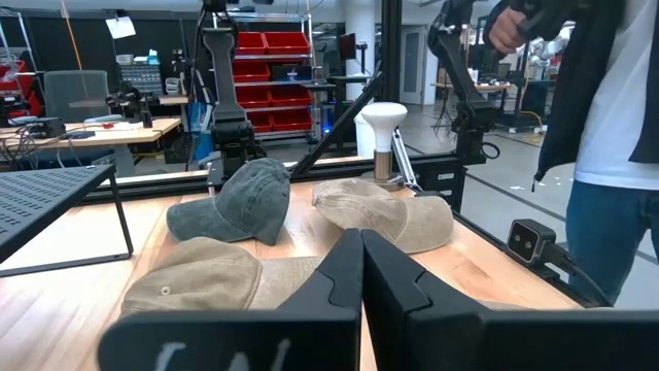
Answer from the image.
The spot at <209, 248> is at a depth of 39 centimeters.
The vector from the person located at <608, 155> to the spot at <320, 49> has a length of 443 centimeters.
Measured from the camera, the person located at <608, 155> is 73 centimeters away.
